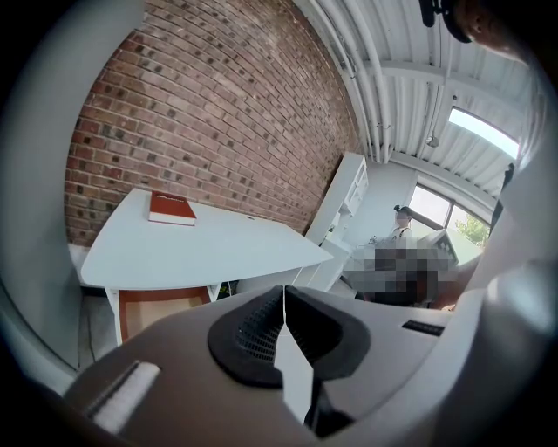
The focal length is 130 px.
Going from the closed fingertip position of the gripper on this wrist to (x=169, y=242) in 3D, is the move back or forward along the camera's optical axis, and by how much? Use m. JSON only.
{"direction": "forward", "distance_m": 0.198}

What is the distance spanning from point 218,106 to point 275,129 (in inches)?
16.97

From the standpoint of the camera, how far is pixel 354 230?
2410mm

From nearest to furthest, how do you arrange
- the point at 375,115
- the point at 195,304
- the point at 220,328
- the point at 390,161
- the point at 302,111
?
the point at 220,328 → the point at 195,304 → the point at 302,111 → the point at 375,115 → the point at 390,161

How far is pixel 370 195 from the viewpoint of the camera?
2310mm

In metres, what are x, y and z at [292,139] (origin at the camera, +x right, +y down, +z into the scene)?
(0.094, -0.684, 1.001)

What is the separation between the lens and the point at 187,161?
592 millimetres

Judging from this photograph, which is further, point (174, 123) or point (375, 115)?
point (375, 115)

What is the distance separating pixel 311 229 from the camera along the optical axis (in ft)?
5.617

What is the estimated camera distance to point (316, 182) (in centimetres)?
152.0

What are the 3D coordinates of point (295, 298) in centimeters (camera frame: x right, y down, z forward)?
(1.1, 6.1, 9.4)

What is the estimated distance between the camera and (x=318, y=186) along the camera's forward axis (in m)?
1.599

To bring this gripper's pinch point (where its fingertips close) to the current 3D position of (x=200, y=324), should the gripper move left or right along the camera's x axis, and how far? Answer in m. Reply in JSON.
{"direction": "left", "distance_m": 0.046}

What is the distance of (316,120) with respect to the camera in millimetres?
1074

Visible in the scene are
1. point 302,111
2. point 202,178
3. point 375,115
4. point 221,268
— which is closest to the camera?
point 221,268

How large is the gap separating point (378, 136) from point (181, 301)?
9.607 feet

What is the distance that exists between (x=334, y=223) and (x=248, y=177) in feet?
3.995

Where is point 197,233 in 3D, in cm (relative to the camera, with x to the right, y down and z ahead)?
(-30.5, 4.7, 43.1)

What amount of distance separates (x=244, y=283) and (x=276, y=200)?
2.645 ft

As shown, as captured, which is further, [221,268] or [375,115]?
[375,115]

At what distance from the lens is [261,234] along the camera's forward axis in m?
0.768

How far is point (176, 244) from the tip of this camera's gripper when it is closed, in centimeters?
37.7

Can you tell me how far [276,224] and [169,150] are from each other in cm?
94.8

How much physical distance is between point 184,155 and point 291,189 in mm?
938

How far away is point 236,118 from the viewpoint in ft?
2.135

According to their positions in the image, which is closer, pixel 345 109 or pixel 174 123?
pixel 174 123

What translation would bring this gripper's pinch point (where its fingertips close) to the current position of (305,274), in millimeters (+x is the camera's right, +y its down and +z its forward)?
(198, 405, 949)
